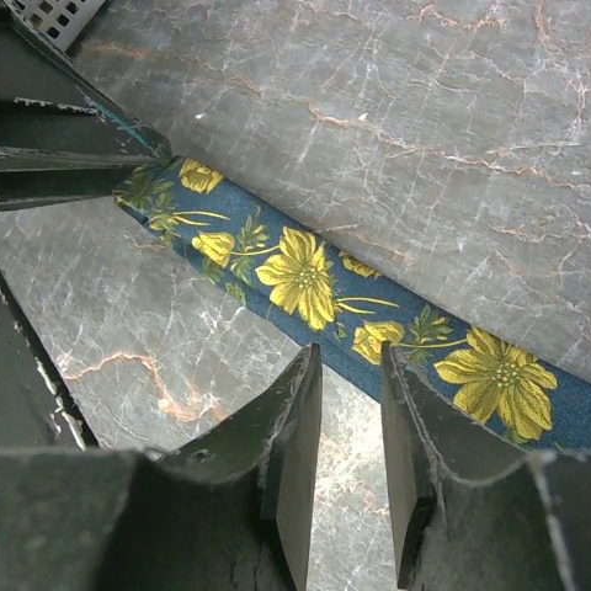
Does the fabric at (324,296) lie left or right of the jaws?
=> Left.
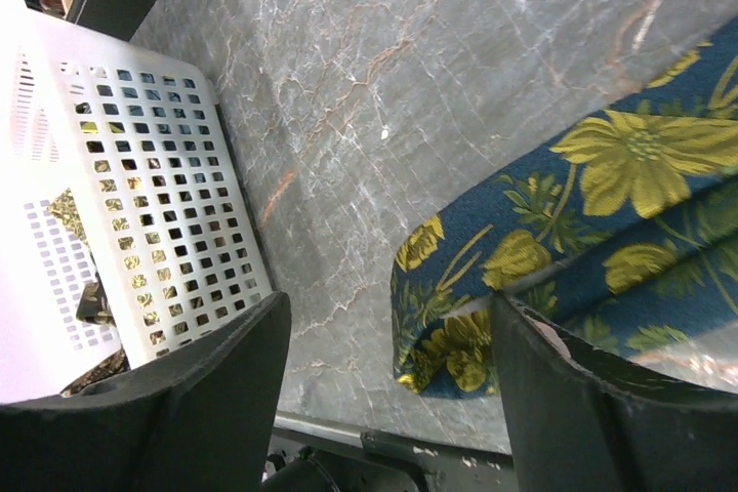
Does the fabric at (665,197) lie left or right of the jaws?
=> Right.
